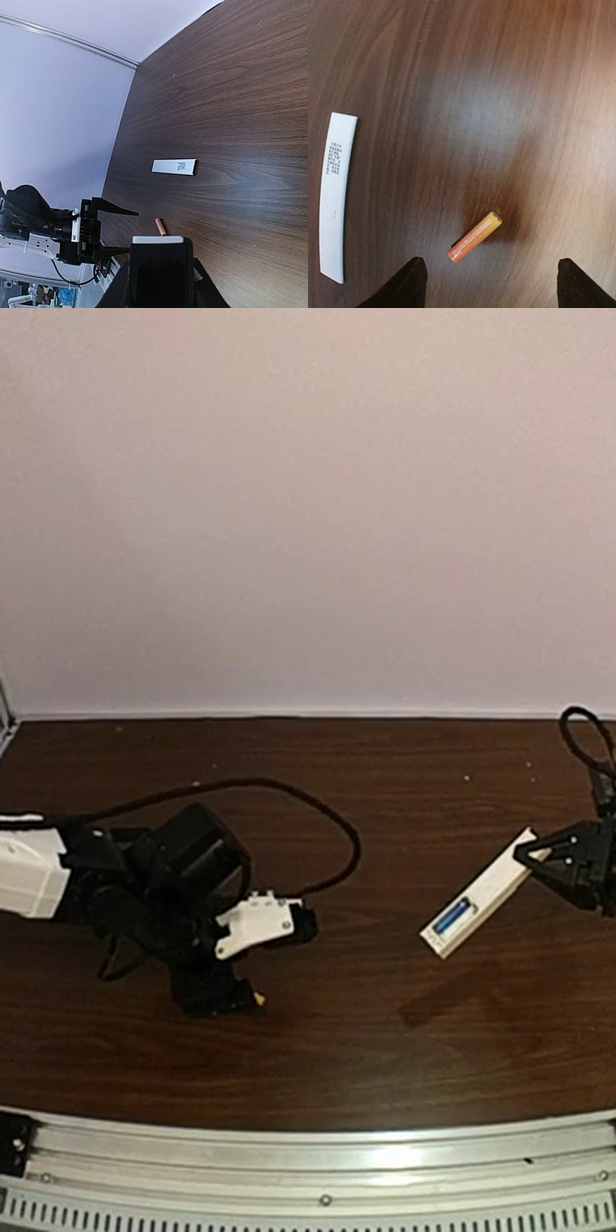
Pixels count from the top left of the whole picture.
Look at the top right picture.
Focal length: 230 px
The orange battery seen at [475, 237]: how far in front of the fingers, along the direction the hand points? approx. 4.1 centimetres
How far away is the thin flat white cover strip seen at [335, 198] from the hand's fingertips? approx. 14.1 centimetres
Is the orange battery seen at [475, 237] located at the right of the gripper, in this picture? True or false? false
